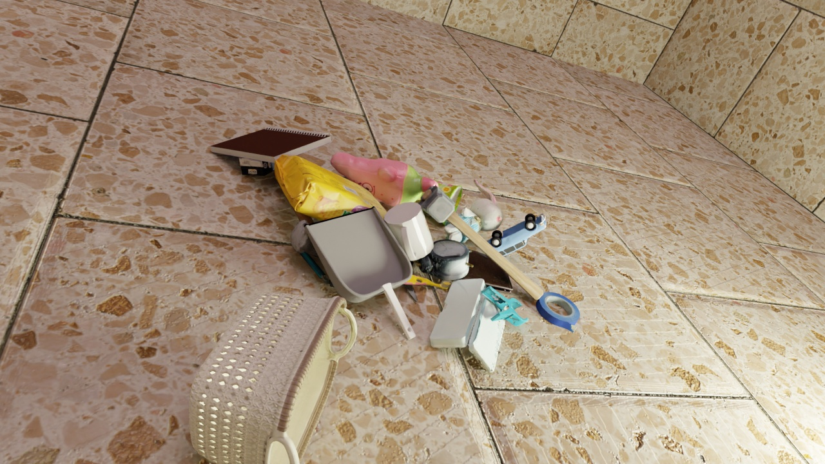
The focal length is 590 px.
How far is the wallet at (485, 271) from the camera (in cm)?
124.8
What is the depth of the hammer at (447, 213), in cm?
120.2
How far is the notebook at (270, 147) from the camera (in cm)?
128.8
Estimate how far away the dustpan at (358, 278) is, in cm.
104.9
